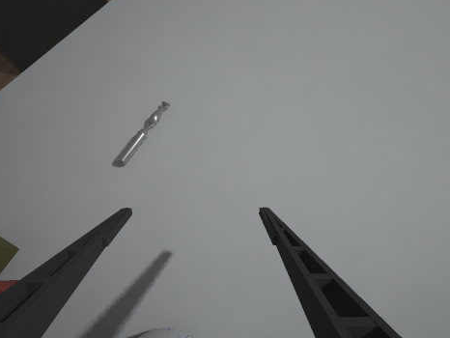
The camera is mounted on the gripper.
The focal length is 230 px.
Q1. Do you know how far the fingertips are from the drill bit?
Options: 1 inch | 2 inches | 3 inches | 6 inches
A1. 6 inches

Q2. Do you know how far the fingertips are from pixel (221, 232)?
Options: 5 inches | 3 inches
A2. 3 inches

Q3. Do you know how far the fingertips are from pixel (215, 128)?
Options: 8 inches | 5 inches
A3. 5 inches

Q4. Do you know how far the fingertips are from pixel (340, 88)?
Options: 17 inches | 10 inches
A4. 10 inches

